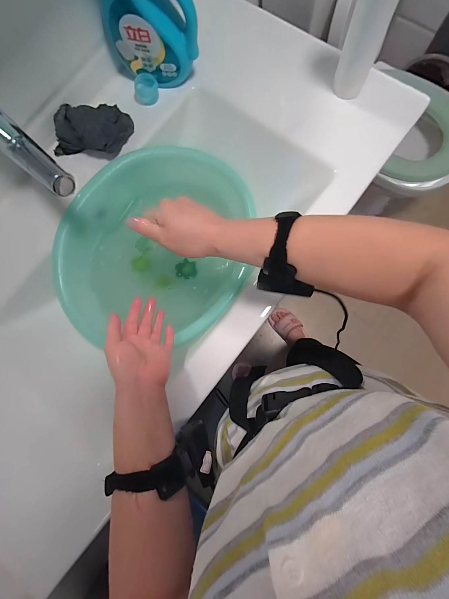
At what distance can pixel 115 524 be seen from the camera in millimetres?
295

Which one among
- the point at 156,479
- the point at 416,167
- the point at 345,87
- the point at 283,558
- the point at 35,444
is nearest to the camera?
the point at 283,558

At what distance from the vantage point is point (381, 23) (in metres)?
0.38

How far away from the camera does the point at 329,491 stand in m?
0.19

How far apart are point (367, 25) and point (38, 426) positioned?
2.736ft

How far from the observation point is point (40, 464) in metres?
0.52

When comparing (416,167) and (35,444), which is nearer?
(35,444)

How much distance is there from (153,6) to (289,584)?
2.151 ft

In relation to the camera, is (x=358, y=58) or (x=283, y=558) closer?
(x=283, y=558)

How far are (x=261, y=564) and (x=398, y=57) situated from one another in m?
1.84

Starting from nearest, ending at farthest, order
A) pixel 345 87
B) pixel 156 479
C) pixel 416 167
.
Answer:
pixel 156 479, pixel 345 87, pixel 416 167

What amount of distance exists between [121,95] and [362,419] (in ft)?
2.12

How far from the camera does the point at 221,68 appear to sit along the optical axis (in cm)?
52.5

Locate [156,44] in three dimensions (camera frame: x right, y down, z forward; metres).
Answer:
(-0.109, -0.413, 0.460)

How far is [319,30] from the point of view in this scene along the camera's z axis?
2.284 ft

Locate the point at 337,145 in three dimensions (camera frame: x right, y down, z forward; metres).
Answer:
(0.196, -0.268, 0.494)

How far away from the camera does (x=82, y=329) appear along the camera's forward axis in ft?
1.73

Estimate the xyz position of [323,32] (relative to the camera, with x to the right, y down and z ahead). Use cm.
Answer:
(24.3, -65.8, 70.1)

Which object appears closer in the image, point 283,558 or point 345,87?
point 283,558

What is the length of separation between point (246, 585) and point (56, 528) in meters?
0.47

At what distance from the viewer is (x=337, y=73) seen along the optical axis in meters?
0.47

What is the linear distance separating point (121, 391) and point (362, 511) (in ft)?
0.89

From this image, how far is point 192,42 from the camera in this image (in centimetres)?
46.2
